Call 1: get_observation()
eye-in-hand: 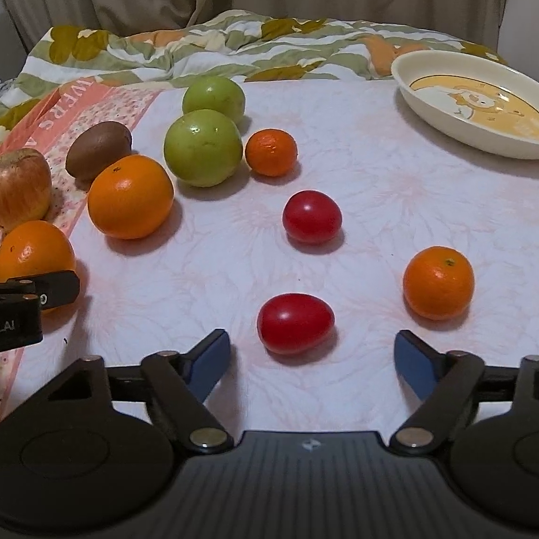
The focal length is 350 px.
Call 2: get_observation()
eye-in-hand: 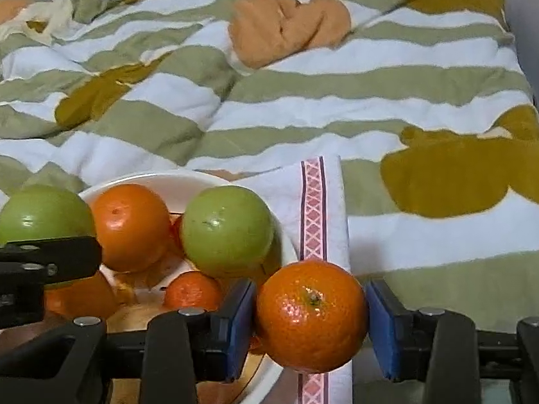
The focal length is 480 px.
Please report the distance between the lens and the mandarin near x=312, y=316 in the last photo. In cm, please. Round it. 12
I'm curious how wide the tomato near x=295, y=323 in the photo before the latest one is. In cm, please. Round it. 4
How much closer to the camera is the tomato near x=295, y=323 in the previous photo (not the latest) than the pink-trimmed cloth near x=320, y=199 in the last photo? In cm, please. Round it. 20
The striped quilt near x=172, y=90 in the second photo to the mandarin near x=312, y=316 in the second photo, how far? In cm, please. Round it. 63
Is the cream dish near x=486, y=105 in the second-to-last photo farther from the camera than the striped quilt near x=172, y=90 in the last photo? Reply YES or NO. NO
